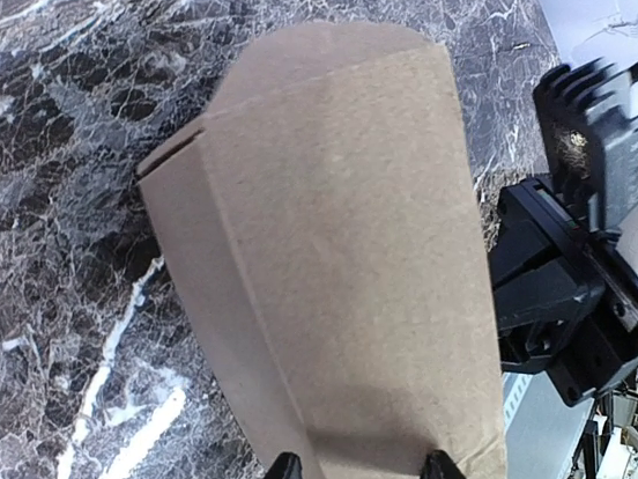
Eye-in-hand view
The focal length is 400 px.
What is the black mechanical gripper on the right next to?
The cardboard box
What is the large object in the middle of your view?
A brown cardboard box
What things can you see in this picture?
A brown cardboard box, a dark marble-patterned surface with white veins, a black robotic gripper on the right, and black tips at the bottom edge.
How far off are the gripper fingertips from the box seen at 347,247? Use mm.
Approx. 59 mm
